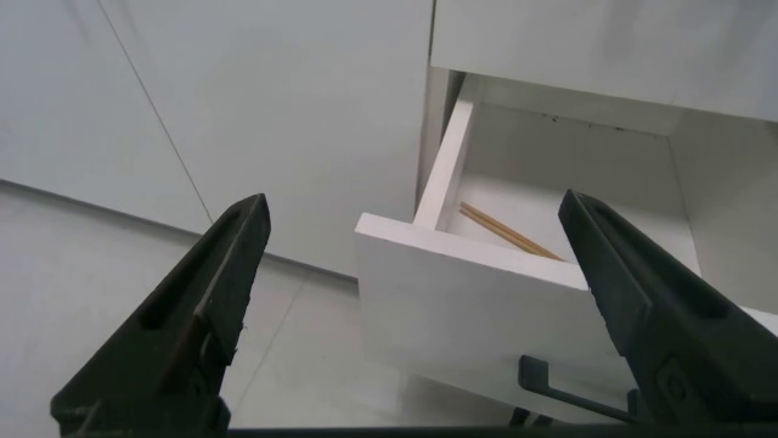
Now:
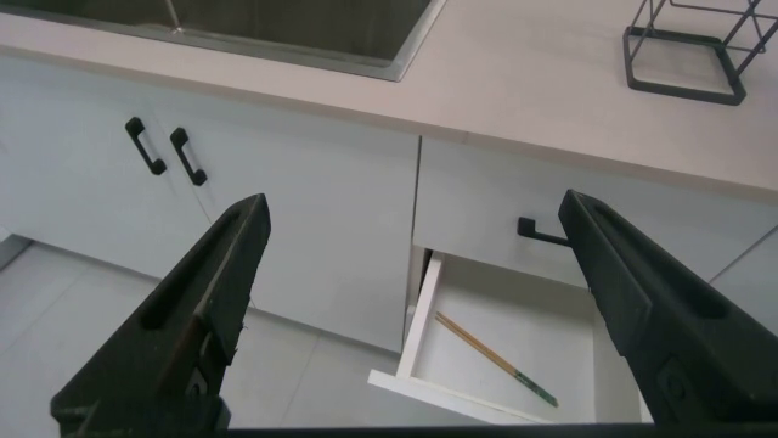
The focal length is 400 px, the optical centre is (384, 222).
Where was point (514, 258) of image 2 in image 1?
[601, 57]
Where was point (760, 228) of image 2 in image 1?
out of view
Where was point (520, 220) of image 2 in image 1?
out of view
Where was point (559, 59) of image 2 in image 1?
out of view
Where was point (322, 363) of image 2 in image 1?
[307, 310]
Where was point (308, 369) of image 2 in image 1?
[288, 318]
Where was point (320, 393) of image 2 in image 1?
[303, 347]
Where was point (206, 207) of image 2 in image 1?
[126, 42]
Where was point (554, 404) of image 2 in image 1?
hidden
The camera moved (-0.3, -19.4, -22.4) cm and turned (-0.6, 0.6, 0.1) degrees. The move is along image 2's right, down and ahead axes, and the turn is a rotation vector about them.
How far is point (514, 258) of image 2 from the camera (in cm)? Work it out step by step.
In image 1: (601, 57)
Lens distortion: small
Without the rotation = (601, 57) rotated by (0.6, -0.6, -0.1) degrees = (596, 53)
Parallax in y = 53 - 258 = -205 px
Pixels from centre = 53 - 222 = -169 px
Depth = (focal length × move down - pixels from centre × move ahead) / parallax = (400 × (-19.4) - (-169) × (-22.4)) / (-205) = (-7760 - 3785.6) / (-205) = -11545.6 / (-205) = 56.3 cm
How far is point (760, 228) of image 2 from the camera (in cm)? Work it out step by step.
In image 1: out of view, so can't triangulate
Depth ≈ 40.2 cm
